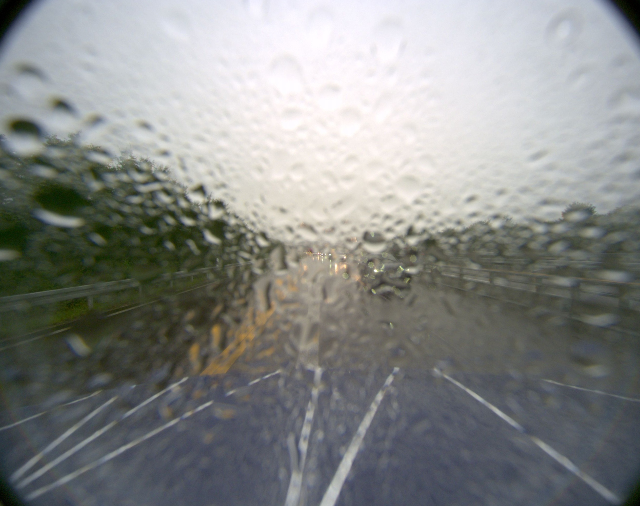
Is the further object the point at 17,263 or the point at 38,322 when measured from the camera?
the point at 17,263

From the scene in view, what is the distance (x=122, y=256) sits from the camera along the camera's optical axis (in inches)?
535

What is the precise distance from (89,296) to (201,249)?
14.8m

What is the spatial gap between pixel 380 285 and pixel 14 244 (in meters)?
13.4

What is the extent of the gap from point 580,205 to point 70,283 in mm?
56089

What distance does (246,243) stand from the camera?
41.0 metres

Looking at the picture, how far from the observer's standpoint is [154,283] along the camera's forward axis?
9.35 meters

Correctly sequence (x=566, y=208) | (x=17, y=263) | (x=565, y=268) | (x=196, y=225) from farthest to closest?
(x=566, y=208), (x=196, y=225), (x=565, y=268), (x=17, y=263)

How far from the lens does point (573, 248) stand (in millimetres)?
33501

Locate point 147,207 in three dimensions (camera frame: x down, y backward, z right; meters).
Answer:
(-3.02, -14.08, -10.92)

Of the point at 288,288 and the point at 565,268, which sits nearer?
the point at 288,288

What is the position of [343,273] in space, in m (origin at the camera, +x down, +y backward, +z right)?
(1.31, -16.77, 1.67)

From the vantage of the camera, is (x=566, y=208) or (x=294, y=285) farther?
(x=566, y=208)

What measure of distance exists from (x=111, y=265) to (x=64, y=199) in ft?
10.6

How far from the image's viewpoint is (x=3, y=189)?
715 centimetres

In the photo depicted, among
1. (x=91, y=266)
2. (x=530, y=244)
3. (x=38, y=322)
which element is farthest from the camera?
(x=530, y=244)

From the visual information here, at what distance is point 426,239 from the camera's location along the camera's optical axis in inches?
3072

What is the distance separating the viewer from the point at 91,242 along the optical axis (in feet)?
35.1

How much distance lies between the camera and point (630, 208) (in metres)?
28.5

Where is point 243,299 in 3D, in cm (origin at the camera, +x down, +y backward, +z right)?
(165, -850, -294)

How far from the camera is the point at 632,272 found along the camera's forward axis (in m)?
9.02

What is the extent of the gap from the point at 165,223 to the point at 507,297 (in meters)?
18.5

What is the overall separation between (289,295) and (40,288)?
28.9 feet
